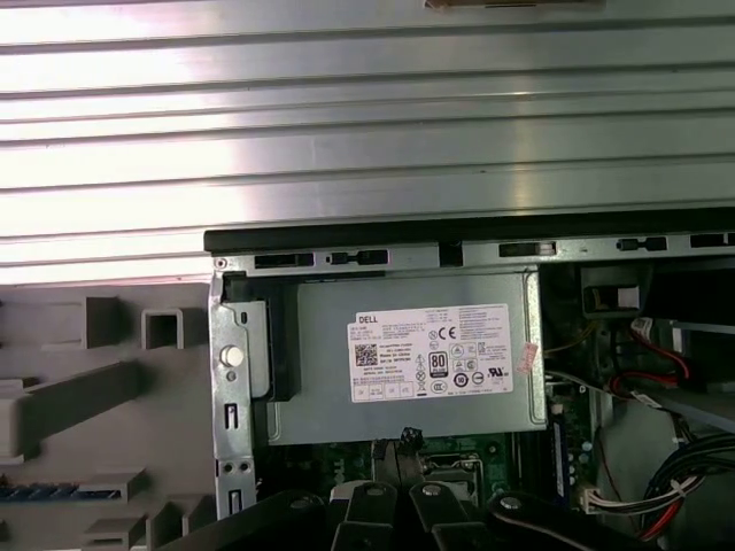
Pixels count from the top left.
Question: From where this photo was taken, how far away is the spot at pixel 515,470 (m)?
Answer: 0.355 m

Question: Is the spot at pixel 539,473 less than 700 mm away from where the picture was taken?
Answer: yep

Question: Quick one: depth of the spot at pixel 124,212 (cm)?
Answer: 37.2 cm

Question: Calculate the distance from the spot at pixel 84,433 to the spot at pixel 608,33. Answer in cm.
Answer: 54.6 cm

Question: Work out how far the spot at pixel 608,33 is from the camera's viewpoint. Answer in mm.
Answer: 385 mm

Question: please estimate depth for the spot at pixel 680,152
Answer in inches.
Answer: 15.1 in

